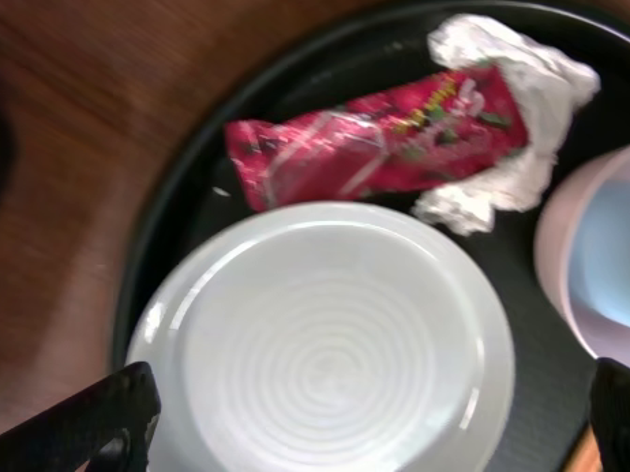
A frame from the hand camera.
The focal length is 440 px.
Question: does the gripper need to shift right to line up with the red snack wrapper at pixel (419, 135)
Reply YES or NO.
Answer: YES.

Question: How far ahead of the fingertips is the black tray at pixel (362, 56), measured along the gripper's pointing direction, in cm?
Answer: 15 centimeters.

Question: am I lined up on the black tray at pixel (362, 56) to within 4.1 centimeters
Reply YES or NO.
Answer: NO.

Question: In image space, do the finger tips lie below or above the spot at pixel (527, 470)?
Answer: In the photo, the finger tips are above the spot at pixel (527, 470).

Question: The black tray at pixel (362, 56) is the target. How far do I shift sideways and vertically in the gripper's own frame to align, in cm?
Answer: Left: 1 centimeter and up: 5 centimeters.

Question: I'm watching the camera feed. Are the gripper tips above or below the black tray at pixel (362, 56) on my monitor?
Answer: In the image, the gripper tips are below the black tray at pixel (362, 56).

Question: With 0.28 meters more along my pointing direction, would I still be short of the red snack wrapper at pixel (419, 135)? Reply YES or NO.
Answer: NO.

